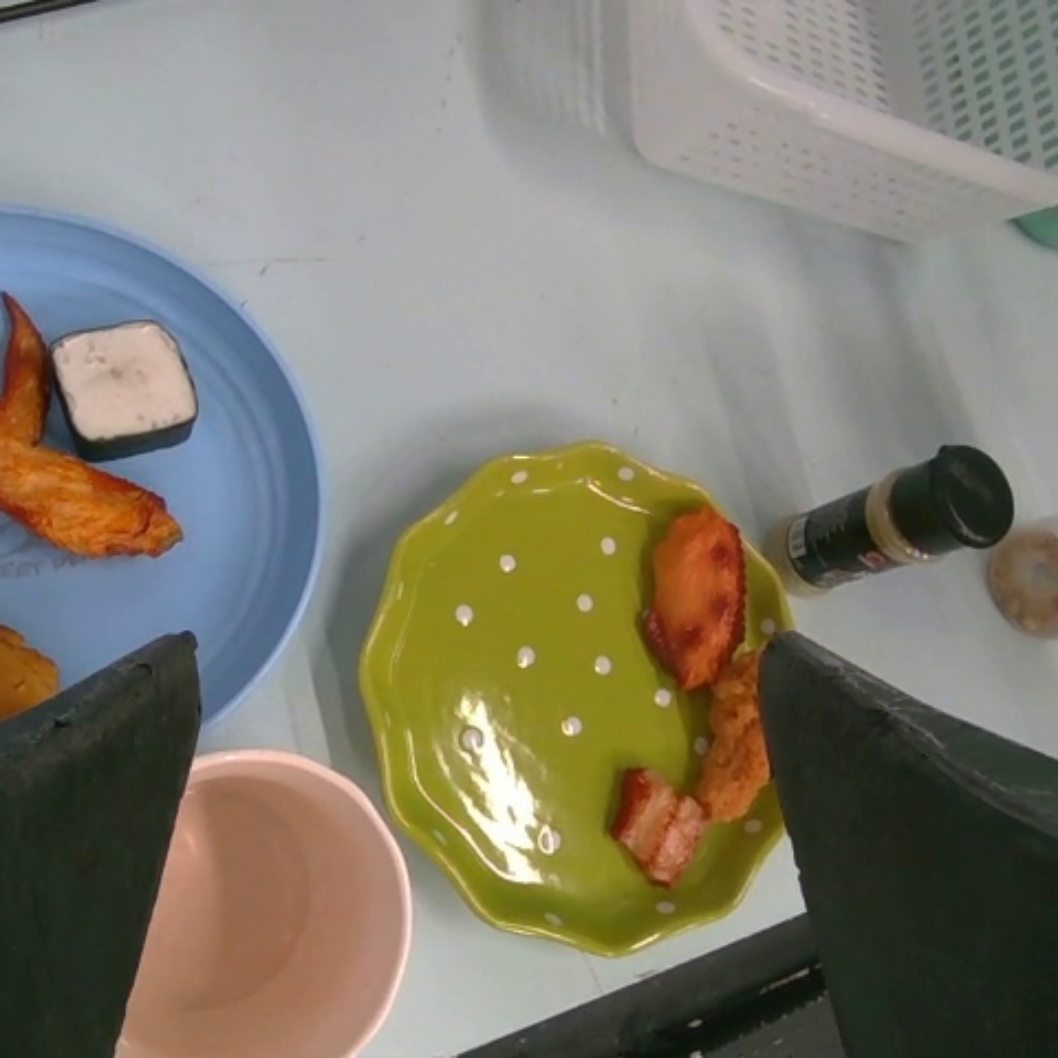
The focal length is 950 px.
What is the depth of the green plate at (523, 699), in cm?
35.4
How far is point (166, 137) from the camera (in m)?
0.381
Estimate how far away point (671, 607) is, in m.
0.389
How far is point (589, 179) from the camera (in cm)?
46.3
